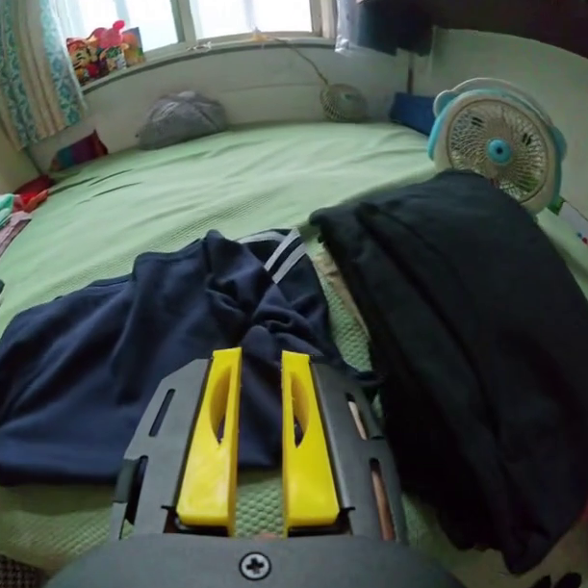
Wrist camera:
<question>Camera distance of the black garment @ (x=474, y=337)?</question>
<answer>15.4 cm</answer>
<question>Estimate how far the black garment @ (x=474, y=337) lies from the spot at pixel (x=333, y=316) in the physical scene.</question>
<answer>15.3 cm</answer>
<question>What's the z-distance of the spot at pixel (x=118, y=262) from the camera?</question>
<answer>38.5 cm</answer>
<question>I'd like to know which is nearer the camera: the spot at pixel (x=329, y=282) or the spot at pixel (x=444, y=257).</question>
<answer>the spot at pixel (x=444, y=257)</answer>
